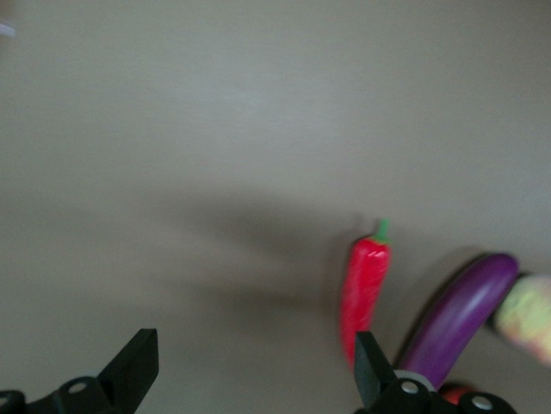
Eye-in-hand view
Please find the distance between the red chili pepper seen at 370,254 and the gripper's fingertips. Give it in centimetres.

15.1 centimeters

